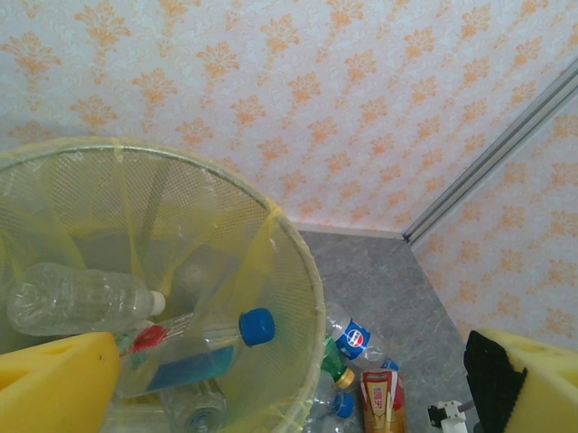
How far in front of the tool tip does the bin at (298, 271) sit along the gripper's axis, ignoring sideways offset?
Answer:
~18.4 centimetres
Is the blue-capped bottle at (212, 338) rightward of where the gripper currently is? (Y/N)
Answer:
N
The gripper needs to line up with the bin at (298, 271); what side-to-side move does that take?
Answer:
Right 0.8 centimetres
